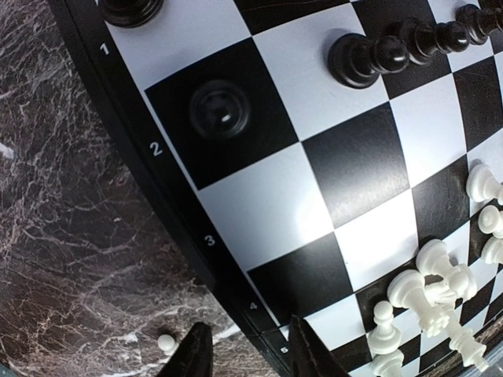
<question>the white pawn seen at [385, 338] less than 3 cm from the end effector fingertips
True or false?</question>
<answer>false</answer>
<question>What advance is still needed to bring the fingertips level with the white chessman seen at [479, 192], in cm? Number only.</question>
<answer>0.9</answer>
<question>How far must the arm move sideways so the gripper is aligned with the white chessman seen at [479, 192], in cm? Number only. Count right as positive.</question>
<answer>+9.1</answer>
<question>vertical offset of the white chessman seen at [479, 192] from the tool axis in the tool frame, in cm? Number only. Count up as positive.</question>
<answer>+5.4</answer>
